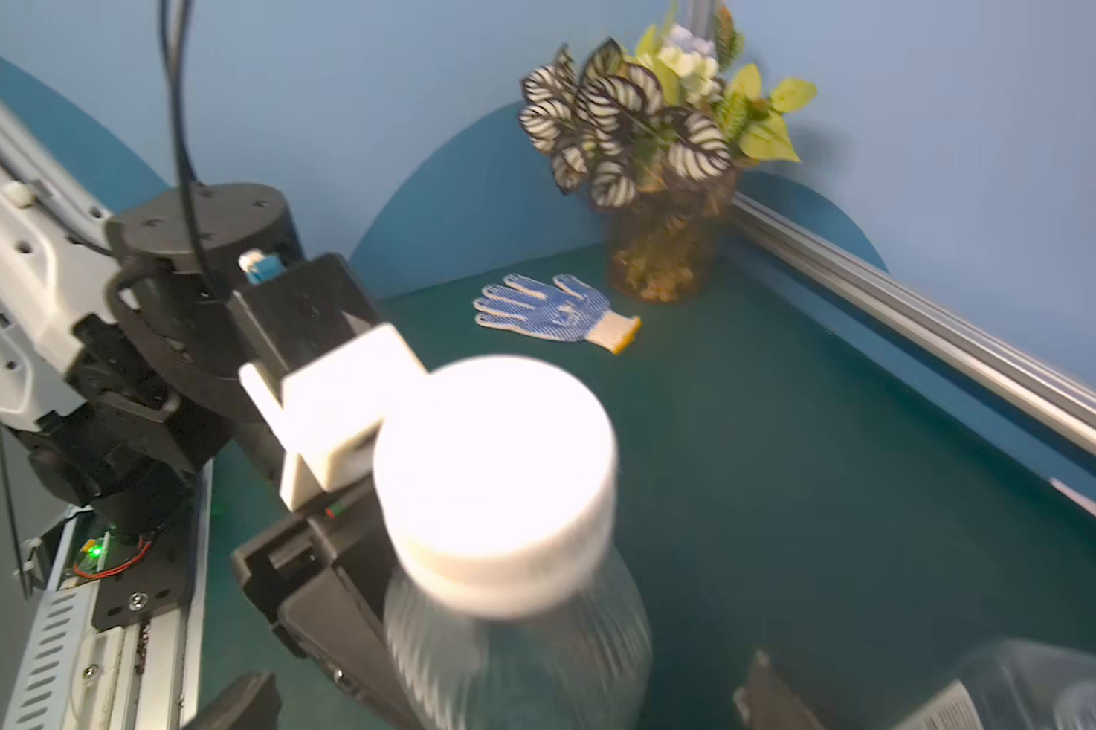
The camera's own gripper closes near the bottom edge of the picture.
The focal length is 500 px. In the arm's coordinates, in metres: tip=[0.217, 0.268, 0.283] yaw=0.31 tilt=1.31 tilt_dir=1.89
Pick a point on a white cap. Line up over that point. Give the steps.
White cap: pixel (497, 456)
Spot straight below the gripper: (533, 707)
Error right in the image ≈ -0.006 m
Error up in the image ≈ 0.015 m
Image right, in the arm's axes = (cos(yaw), sin(yaw)) = (cos(0.31), sin(0.31)) = (0.952, 0.305)
Image up, in the arm's axes = (-sin(yaw), cos(yaw)) = (-0.305, 0.952)
Move = error right × image right + error up × image up = -0.006 × (0.952, 0.305) + 0.015 × (-0.305, 0.952) = (-0.010, 0.012) m
Goal = tip + move = (0.217, 0.268) + (-0.010, 0.012) = (0.207, 0.280) m
Distance to move = √((-0.010)² + 0.012²) = 0.016 m
Lined up already (within 0.02 m)? 0.016 < 0.02, so yes
